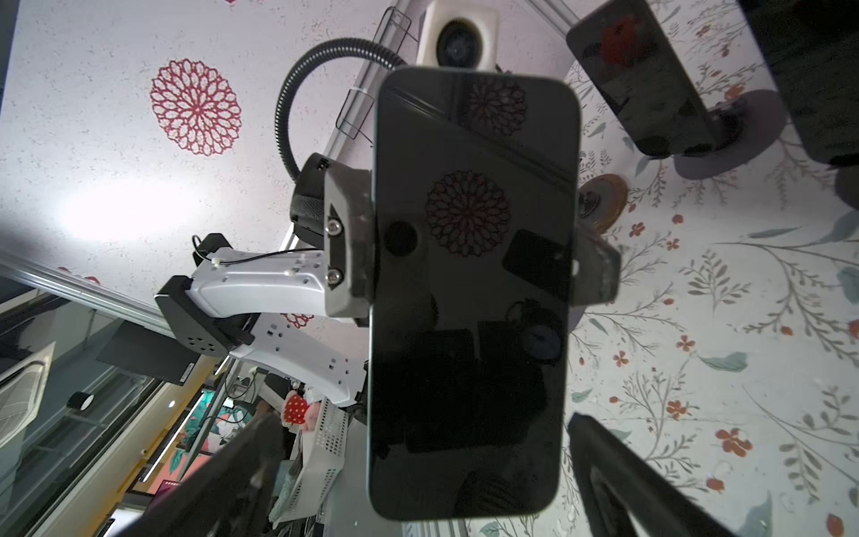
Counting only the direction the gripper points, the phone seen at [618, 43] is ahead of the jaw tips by 22.2 centimetres.
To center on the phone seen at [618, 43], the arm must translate right.
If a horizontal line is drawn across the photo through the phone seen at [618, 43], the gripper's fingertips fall below it.
